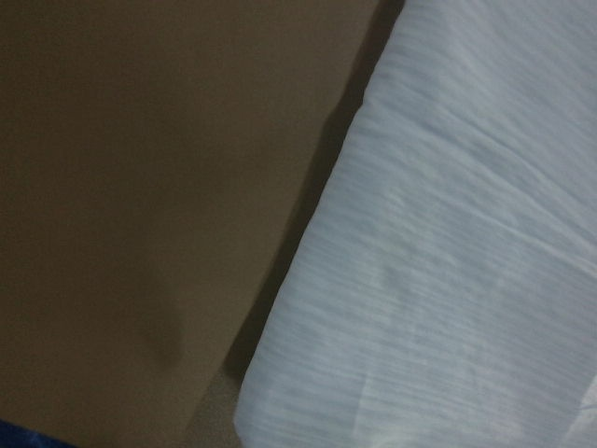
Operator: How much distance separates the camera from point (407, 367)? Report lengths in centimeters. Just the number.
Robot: 18.7
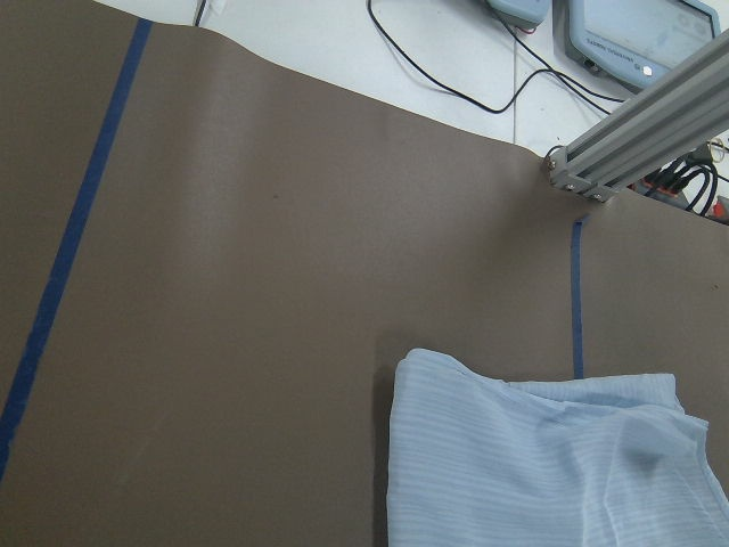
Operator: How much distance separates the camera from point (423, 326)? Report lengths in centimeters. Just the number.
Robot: 40.7
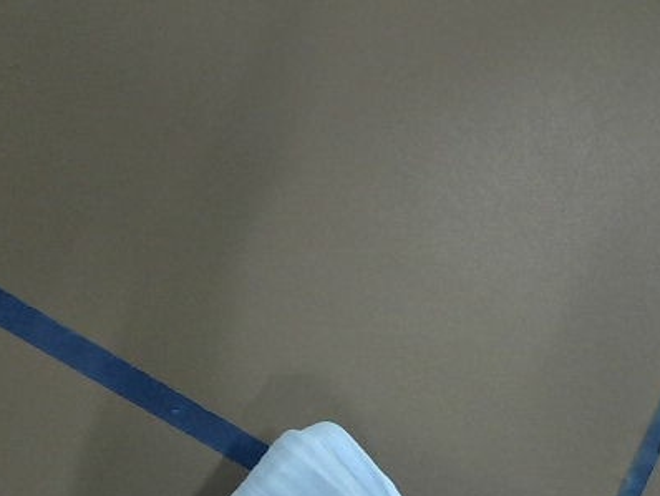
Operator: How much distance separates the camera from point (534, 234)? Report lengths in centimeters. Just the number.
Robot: 28.9
